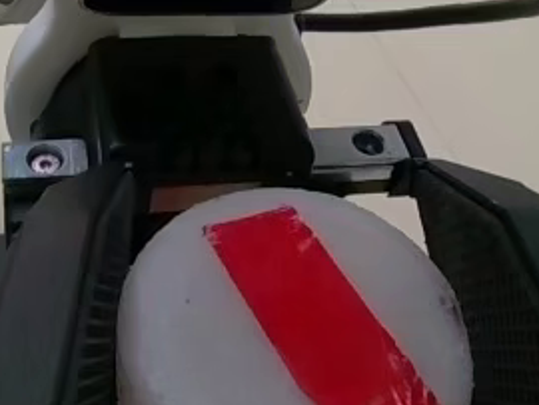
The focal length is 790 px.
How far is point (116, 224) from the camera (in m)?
0.088
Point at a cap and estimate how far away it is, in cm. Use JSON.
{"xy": [292, 394], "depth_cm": 7.3}
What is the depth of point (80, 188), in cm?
9.1
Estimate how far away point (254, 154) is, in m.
0.127
